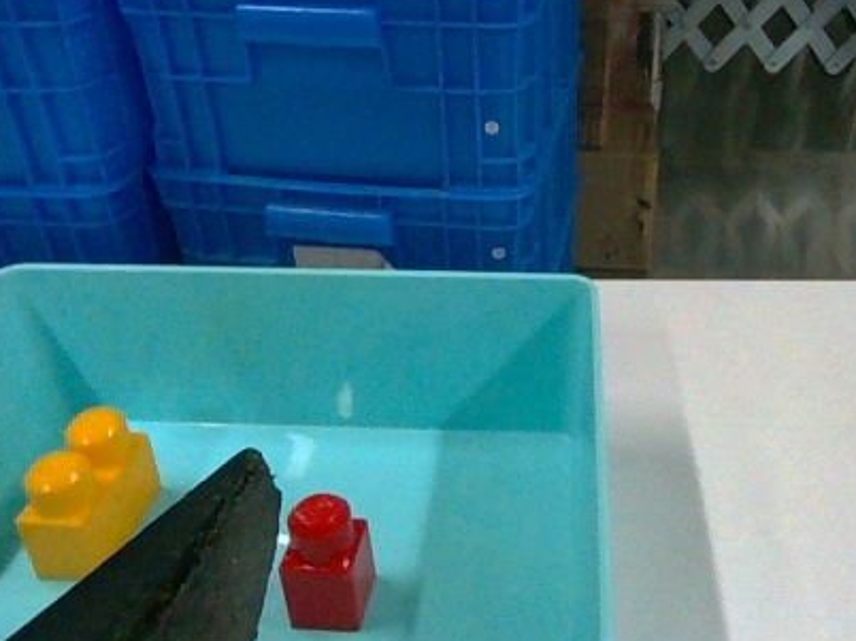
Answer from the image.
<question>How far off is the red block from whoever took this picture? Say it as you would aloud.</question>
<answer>Three hundred fifty-three millimetres.</answer>
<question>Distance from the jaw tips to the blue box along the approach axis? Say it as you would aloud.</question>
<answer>Two hundred eighty-nine millimetres.</answer>
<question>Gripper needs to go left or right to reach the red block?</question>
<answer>Left.</answer>
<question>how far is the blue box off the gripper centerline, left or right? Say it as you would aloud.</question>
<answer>Forty-three millimetres left.</answer>
